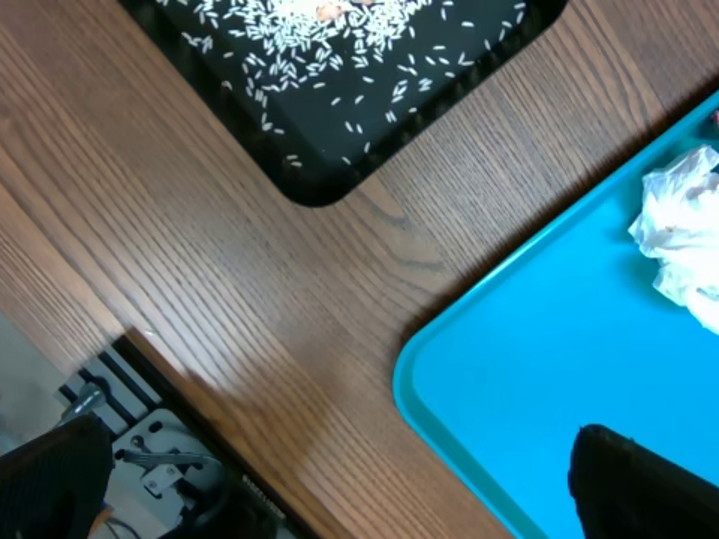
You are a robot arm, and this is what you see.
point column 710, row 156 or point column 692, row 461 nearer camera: point column 710, row 156
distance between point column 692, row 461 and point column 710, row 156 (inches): 8.7
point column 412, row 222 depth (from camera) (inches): 12.4
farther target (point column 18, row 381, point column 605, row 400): point column 18, row 381
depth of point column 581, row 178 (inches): 12.1
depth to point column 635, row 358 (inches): 13.2
